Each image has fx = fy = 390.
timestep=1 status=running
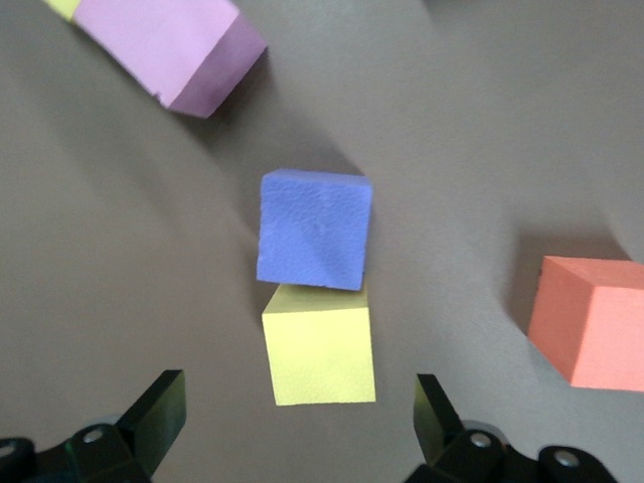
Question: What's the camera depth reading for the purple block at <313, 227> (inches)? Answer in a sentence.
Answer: From the look of it, the purple block at <313, 227> is 8.2 inches from the camera.

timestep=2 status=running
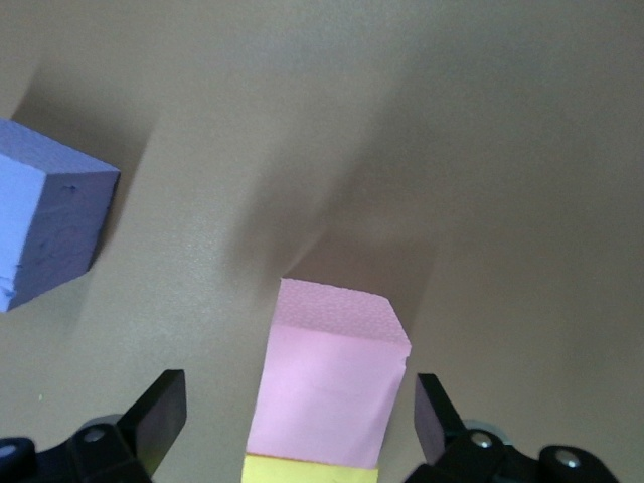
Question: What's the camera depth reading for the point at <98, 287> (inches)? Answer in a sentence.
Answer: In this image, the depth of the point at <98, 287> is roughly 8.5 inches.

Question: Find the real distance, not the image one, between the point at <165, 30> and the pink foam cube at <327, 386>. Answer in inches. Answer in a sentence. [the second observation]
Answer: The point at <165, 30> and the pink foam cube at <327, 386> are 7.3 inches apart.

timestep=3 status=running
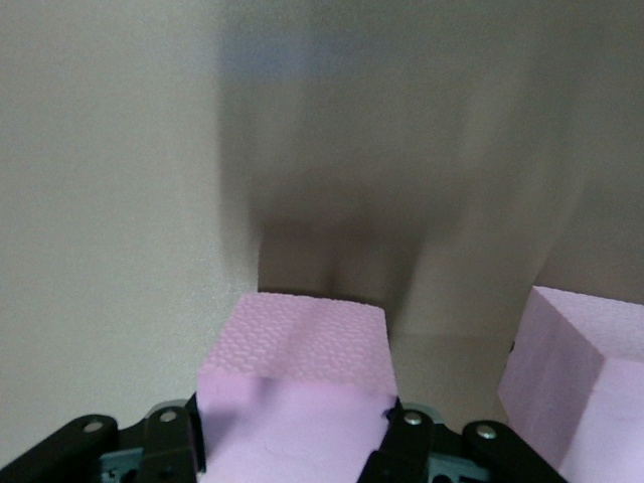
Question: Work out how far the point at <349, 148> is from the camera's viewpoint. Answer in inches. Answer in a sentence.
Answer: Relative to the camera, the point at <349, 148> sits at a depth of 6.4 inches.

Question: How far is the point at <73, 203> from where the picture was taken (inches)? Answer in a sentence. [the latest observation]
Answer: Along the camera's viewing axis, the point at <73, 203> is 6.7 inches out.

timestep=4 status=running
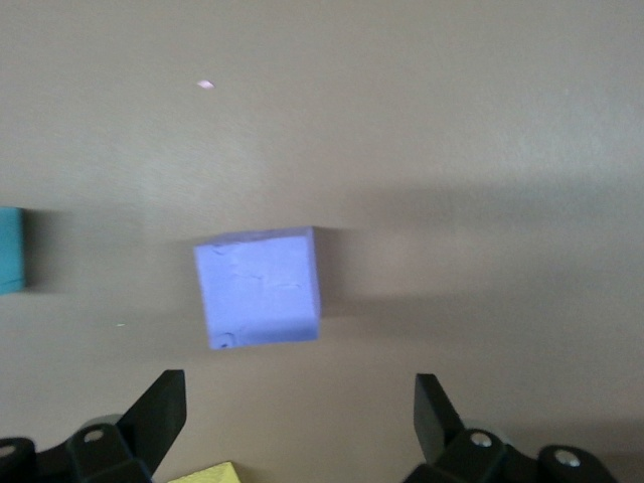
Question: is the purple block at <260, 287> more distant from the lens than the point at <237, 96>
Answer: Nope.

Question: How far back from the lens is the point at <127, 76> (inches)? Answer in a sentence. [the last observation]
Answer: The point at <127, 76> has a depth from the camera of 10.1 inches.

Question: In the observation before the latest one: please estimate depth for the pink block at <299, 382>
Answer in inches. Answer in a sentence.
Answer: The z-distance from the camera to the pink block at <299, 382> is 4.5 inches.

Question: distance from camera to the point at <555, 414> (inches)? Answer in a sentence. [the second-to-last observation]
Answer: The distance between the lens and the point at <555, 414> is 5.8 inches.

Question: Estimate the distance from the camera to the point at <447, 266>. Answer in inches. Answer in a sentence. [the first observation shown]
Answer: Measured from the camera, the point at <447, 266> is 10.6 inches away.

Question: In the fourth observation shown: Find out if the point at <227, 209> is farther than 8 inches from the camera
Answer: Yep.

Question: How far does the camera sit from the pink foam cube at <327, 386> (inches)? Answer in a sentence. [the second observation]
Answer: The range from the camera to the pink foam cube at <327, 386> is 6.5 inches.

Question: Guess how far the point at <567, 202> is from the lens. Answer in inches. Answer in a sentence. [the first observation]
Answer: The point at <567, 202> lies at roughly 10.0 inches from the camera.

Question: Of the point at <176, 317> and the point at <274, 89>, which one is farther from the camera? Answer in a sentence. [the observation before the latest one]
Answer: Between the point at <274, 89> and the point at <176, 317>, the one lying at greater depth is the point at <176, 317>.

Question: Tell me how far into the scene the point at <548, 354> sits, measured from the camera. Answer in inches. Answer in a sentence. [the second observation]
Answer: The distance from the camera to the point at <548, 354> is 9.2 inches.

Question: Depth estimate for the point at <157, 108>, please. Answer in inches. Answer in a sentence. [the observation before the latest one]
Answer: Measured from the camera, the point at <157, 108> is 6.2 inches away.

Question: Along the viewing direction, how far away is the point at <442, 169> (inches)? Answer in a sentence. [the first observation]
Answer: From the lens, the point at <442, 169> is about 10.0 inches away.

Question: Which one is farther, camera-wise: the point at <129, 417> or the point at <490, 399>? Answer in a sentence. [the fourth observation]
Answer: From the camera's viewpoint, the farther of the point at <129, 417> and the point at <490, 399> is the point at <490, 399>.

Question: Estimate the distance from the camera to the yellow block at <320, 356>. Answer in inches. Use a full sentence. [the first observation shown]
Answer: The distance from the camera to the yellow block at <320, 356> comes out to 8.8 inches.

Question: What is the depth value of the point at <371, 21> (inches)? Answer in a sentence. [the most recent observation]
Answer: Along the camera's viewing axis, the point at <371, 21> is 9.8 inches out.

